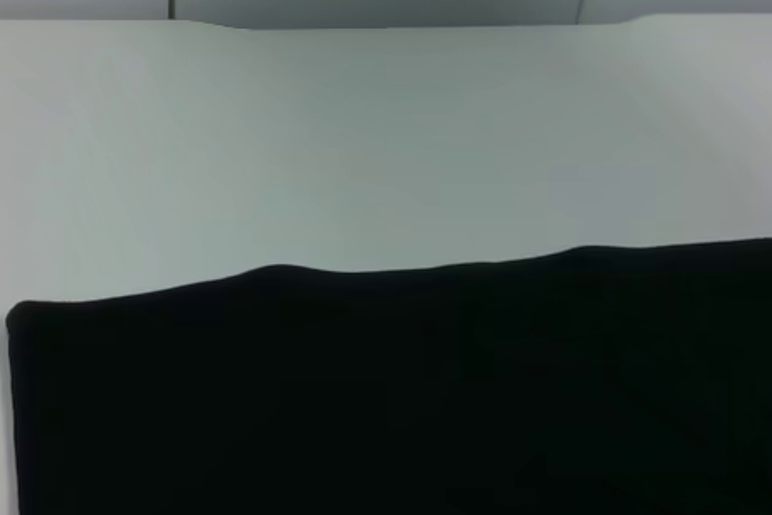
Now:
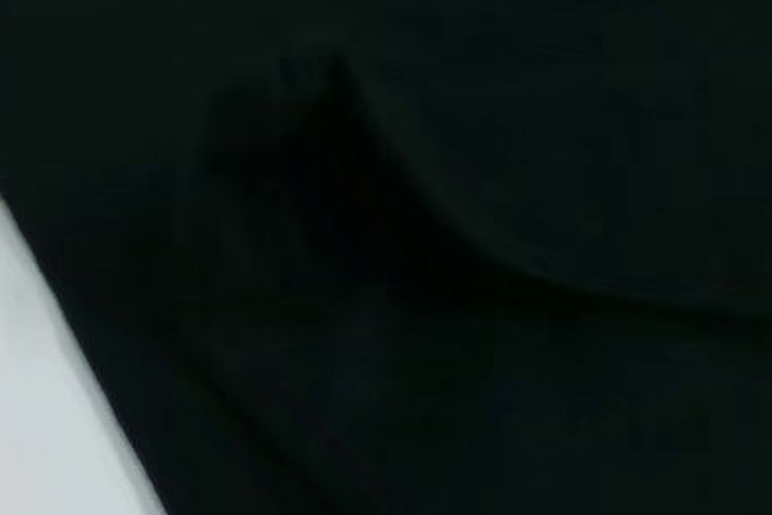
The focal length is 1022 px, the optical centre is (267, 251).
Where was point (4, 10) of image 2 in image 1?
[102, 473]
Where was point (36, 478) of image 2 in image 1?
out of view
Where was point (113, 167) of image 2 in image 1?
out of view
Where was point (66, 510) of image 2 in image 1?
out of view
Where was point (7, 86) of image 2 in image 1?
out of view
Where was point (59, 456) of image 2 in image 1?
out of view
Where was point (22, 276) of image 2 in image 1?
out of view
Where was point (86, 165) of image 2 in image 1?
out of view
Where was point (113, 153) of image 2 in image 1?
out of view
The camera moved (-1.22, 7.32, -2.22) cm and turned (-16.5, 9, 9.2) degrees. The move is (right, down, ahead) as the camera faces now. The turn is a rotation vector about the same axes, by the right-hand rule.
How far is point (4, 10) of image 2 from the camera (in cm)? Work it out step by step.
Same point in image 1: (102, 473)
Lens distortion: small
Without the rotation = (102, 473) rotated by (16.5, -9, -9.2) degrees = (-48, 215)
Parallax in y = 215 − 10 = 205 px
Pixels from centre = 215 − 251 = -36 px
Depth = (focal length × move down − pixels from centre × move ahead) ÷ parallax = (1022 × 7.32 − (-36) × (-2.22)) ÷ 205 = (7481.04 − 79.92) ÷ 205 = 7401.12 ÷ 205 = 36.1 cm
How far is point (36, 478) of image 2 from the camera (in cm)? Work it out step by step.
Same point in image 1: out of view, so can't triangulate
Depth by eye ≈ 24.2 cm
